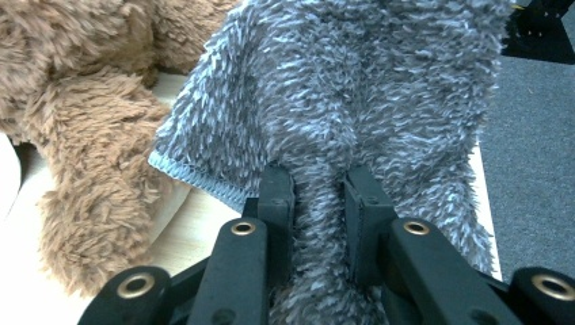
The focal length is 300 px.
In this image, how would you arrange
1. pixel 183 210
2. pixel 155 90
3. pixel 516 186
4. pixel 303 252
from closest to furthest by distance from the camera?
pixel 303 252
pixel 183 210
pixel 155 90
pixel 516 186

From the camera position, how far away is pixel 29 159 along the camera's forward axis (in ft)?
0.614

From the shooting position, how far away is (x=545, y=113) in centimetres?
101.9

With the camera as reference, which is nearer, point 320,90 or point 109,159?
point 320,90

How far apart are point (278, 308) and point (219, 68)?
7.3 cm

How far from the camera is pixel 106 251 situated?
0.122 meters

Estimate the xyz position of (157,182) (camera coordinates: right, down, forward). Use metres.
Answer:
(-0.062, 0.010, 0.142)

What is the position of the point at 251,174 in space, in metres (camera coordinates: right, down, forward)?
(-0.013, 0.004, 0.105)

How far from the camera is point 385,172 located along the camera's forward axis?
10.3 cm

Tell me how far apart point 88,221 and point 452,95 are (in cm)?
14.6

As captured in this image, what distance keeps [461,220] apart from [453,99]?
1.56 inches

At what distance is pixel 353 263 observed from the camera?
82 mm

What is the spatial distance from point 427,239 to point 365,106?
0.050m

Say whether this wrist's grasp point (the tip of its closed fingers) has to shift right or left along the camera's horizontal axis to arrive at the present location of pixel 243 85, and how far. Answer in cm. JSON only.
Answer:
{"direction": "left", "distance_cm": 2.3}

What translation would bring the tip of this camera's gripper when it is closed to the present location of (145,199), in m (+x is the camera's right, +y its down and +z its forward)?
(-0.074, 0.011, 0.024)

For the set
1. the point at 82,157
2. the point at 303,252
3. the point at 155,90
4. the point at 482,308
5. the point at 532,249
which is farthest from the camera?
the point at 532,249

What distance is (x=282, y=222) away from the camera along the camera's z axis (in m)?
0.077

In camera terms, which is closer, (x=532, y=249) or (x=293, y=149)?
(x=293, y=149)

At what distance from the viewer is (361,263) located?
8.0 centimetres

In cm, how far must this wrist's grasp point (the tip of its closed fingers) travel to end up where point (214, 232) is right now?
8.0

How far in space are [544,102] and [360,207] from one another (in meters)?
1.337

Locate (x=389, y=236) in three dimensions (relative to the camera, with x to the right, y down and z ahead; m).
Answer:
(0.025, 0.018, 0.072)

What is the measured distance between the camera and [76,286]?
0.121m

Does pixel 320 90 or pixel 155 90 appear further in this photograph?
pixel 155 90

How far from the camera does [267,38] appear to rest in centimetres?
8.9

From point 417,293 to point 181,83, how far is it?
211mm

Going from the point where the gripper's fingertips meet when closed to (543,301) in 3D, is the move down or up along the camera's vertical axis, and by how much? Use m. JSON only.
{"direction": "down", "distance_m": 0.019}
